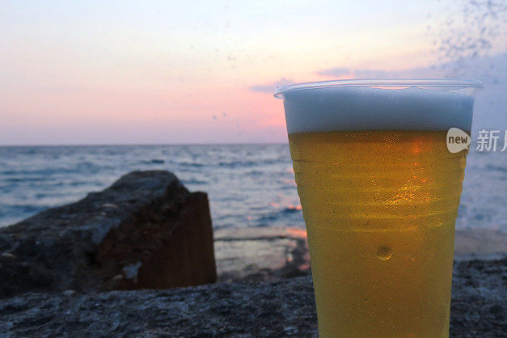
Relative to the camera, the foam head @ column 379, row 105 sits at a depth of 23 cm.
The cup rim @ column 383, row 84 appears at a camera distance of 23 cm.
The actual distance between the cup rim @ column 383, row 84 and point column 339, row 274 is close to 9 cm.
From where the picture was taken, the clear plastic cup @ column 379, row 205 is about 23 cm away.
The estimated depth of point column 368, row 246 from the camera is 23 cm.
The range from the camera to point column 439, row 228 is 25 cm.
